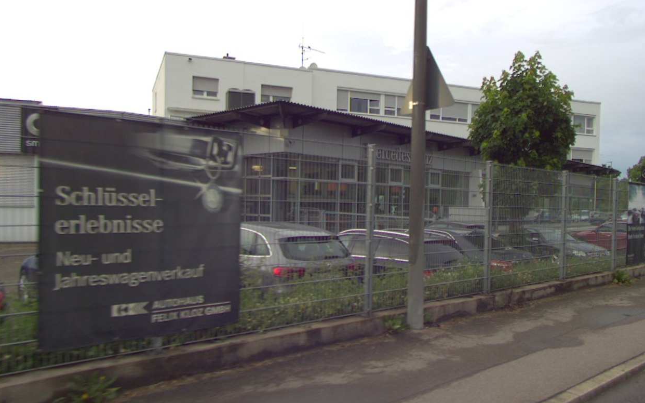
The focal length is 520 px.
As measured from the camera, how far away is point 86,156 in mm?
3870

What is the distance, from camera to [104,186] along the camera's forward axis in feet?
12.9

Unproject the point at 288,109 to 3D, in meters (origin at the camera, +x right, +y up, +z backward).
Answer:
(-1.28, 3.35, -19.50)

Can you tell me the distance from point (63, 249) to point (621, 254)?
450 inches

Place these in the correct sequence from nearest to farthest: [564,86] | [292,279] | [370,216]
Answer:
[370,216] < [292,279] < [564,86]

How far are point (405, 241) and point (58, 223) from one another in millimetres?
3872

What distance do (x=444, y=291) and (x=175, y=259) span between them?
3.96 meters

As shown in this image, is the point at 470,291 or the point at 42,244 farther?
the point at 470,291

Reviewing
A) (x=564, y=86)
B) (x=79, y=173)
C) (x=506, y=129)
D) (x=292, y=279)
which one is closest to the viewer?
(x=79, y=173)

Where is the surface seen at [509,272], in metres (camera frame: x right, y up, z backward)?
(2.94, -1.08, -8.11)

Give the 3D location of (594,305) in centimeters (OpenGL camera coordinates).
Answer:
(419, -154, -797)

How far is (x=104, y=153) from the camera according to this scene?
12.9ft

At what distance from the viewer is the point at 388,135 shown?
24665mm

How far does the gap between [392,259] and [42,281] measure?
12.3ft

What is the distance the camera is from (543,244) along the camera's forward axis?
8592 mm

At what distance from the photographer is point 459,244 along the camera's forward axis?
273 inches

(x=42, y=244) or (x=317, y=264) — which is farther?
(x=317, y=264)

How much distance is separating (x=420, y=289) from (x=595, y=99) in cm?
4672

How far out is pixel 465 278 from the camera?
735cm

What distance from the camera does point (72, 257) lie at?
12.4 ft

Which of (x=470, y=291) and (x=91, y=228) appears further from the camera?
(x=470, y=291)

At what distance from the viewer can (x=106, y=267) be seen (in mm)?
3936

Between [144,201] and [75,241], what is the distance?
22.9 inches
